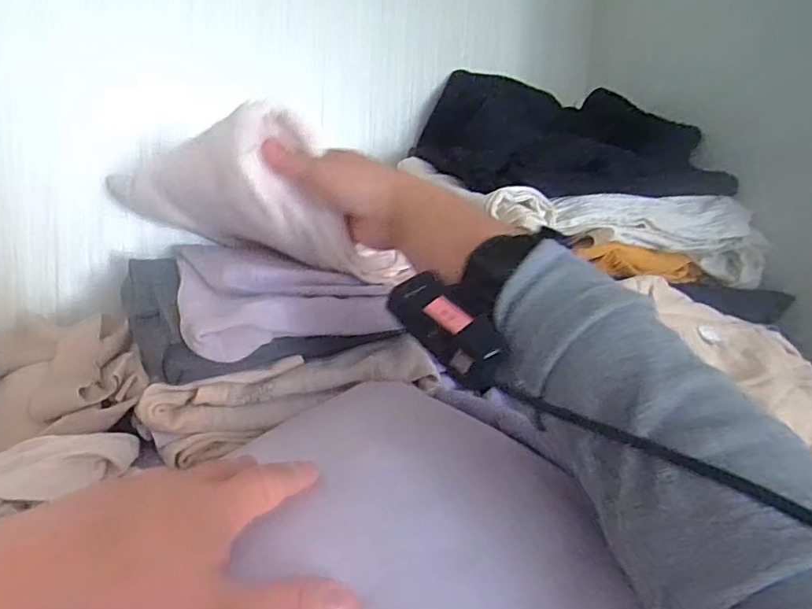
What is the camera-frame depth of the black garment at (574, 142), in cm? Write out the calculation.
Edge pixels: (417, 138), (737, 181)
Physical size across the line of sight ≈ 37.1 cm
Apparent size = sqrt((737 - 417)^2 + (181 - 138)^2) = 323 px
Focal length ≈ 550 px
Depth = focal length * physical size / apparent size = 550 * 37.1 / 323 = 63.2 cm
